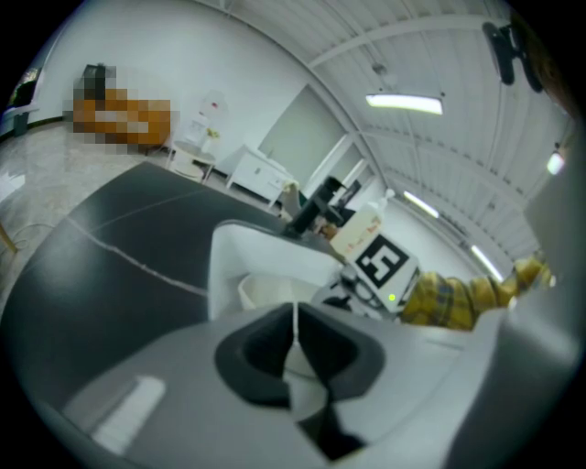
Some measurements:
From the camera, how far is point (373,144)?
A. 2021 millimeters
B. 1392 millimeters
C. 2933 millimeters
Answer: C.
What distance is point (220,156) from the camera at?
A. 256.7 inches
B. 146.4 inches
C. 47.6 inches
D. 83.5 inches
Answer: D.
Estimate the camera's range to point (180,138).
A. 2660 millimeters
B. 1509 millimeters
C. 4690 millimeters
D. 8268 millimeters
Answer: B.
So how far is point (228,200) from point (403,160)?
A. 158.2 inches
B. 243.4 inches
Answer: A.
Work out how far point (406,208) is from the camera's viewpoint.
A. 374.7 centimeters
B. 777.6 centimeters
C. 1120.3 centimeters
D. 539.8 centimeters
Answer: A.
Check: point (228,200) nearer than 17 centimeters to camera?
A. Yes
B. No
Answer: B.
